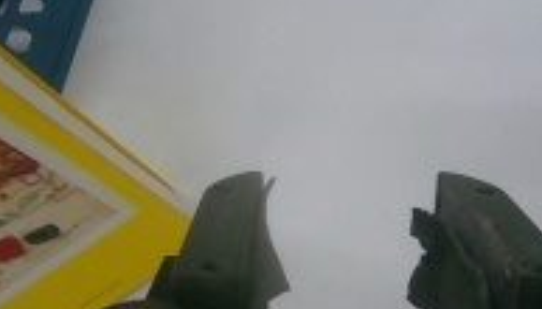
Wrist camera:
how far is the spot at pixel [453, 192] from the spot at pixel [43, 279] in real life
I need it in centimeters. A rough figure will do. 16
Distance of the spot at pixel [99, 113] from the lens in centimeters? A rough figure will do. 28
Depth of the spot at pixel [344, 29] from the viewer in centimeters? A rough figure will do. 25
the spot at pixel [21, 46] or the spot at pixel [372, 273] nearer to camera spot at pixel [372, 273]
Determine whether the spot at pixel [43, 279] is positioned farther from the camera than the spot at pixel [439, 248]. yep
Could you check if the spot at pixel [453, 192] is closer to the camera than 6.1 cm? nope
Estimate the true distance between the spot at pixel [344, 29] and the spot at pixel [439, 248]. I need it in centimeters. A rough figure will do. 16
